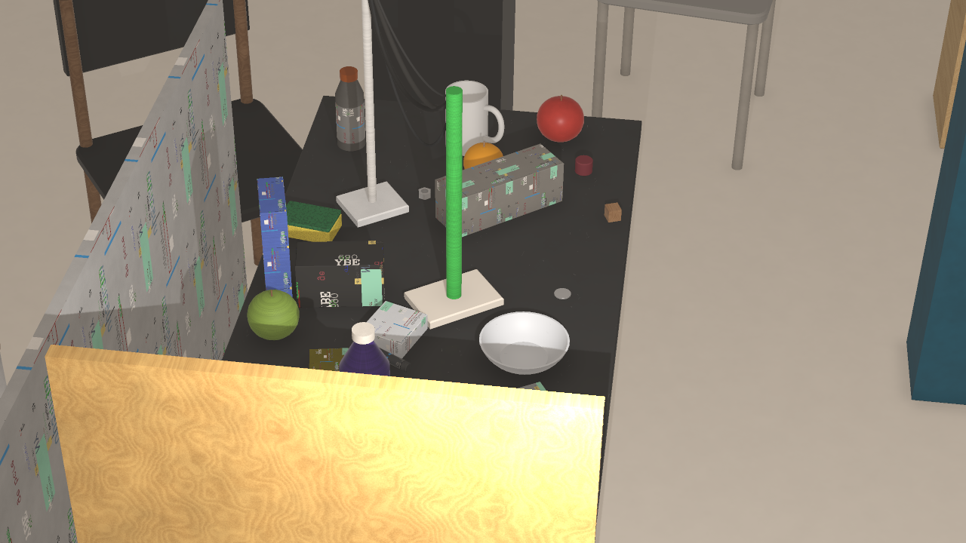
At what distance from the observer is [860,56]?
519.9 cm

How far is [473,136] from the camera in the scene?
303.1 cm

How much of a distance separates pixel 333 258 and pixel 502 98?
67.07 inches

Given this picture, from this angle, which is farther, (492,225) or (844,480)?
(844,480)

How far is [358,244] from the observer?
2.717 meters

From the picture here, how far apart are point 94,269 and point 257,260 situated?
1813 millimetres

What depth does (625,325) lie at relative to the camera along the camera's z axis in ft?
13.796

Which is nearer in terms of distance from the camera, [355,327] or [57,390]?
[57,390]

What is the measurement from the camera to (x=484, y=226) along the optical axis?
288.0cm

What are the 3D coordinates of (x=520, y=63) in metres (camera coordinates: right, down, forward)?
(0.106, -0.591, 5.145)

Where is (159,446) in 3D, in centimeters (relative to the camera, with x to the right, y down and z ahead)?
(-34.8, 18.9, 194.7)

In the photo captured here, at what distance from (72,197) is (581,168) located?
6.562ft

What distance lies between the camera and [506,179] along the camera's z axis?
2.865 m

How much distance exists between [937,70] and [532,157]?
2.395 meters

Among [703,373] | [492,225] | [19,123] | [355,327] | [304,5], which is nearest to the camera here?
[355,327]

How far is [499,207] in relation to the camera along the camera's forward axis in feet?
9.440

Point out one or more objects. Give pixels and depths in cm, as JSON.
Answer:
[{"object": "bowl", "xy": [524, 342], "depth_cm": 265.2}, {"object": "coin", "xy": [562, 293], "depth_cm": 275.0}]

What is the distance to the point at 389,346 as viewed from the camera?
8.608 ft
